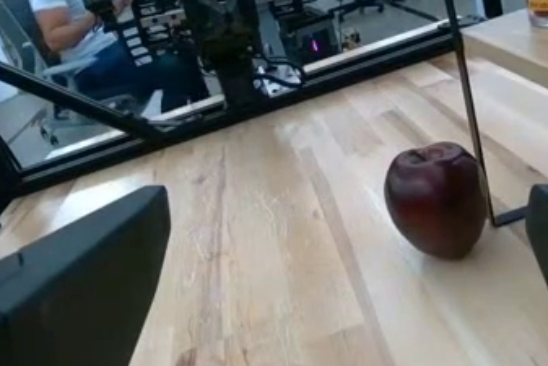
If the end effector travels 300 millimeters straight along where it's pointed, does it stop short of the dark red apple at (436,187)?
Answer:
No.
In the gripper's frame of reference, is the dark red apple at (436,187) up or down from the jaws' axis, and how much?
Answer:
99 millimeters down.
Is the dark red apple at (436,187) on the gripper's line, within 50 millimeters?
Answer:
No.
